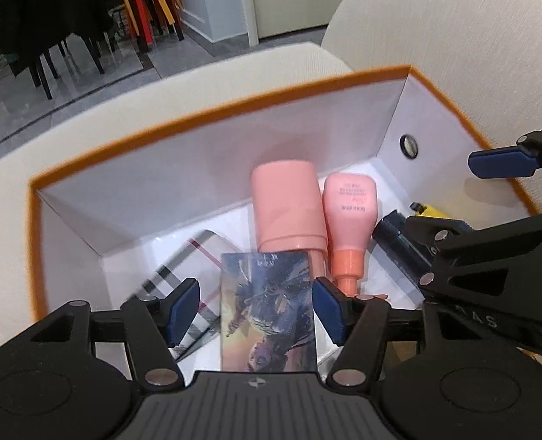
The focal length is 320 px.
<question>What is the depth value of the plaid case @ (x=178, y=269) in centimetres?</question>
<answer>22</answer>
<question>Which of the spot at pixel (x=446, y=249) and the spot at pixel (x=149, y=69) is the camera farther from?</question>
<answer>spot at pixel (x=149, y=69)</answer>
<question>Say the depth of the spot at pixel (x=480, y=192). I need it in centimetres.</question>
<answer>21</answer>
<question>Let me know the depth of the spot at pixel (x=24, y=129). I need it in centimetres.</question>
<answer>135</answer>
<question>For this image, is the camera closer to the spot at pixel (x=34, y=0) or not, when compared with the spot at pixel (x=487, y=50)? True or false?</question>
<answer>false</answer>
